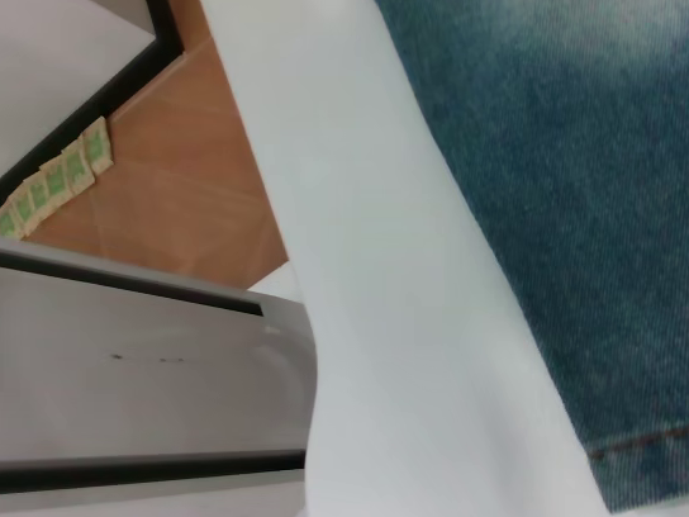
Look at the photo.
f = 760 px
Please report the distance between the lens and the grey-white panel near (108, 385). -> About 0.532 m.
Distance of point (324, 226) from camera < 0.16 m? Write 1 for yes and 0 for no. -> 0
